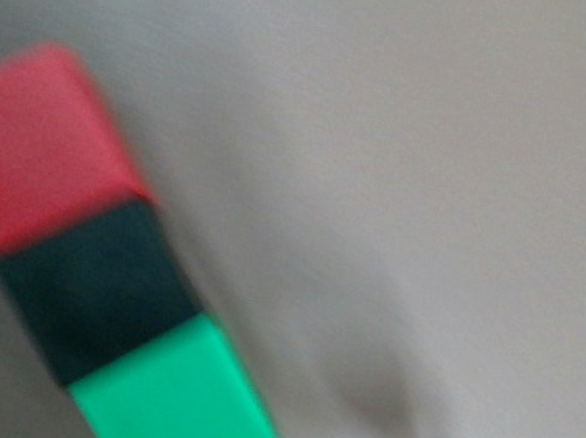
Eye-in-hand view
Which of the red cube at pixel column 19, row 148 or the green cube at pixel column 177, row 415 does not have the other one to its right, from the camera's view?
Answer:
The green cube.
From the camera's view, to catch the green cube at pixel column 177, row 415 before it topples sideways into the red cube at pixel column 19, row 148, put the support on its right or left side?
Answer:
Left.
